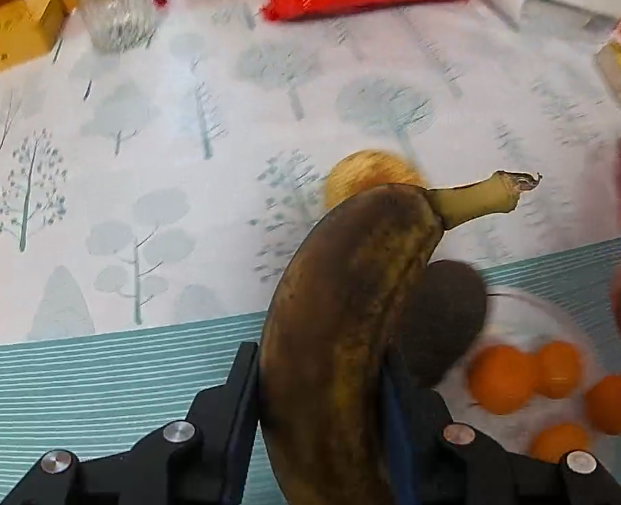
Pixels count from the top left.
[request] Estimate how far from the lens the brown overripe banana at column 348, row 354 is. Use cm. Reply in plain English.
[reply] In camera coordinates, the brown overripe banana at column 348, row 354 has a depth of 9.8 centimetres.
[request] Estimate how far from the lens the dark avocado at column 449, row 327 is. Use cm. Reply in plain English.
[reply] In camera coordinates, the dark avocado at column 449, row 327 has a depth of 21.9 centimetres.
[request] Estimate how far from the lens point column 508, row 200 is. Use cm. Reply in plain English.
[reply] In camera coordinates, point column 508, row 200 has a depth of 12.1 centimetres.
